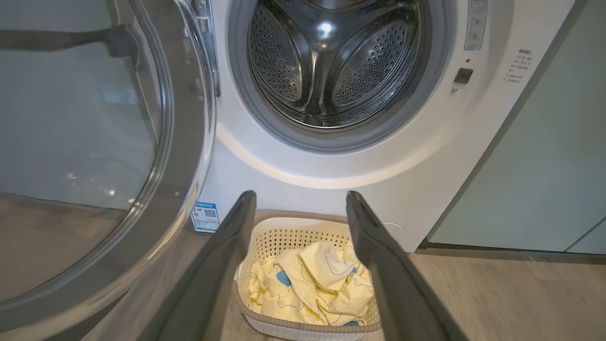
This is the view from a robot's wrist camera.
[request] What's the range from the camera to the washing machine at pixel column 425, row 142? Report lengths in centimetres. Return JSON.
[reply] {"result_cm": 41.4}
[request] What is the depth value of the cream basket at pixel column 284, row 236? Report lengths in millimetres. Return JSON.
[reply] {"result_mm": 536}
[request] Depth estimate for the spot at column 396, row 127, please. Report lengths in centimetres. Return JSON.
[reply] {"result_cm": 40.7}
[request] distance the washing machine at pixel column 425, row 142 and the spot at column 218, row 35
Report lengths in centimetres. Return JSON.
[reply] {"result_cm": 38.5}
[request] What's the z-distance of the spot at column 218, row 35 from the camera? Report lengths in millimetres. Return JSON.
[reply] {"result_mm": 332}
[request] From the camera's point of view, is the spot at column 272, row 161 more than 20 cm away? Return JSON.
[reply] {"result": true}
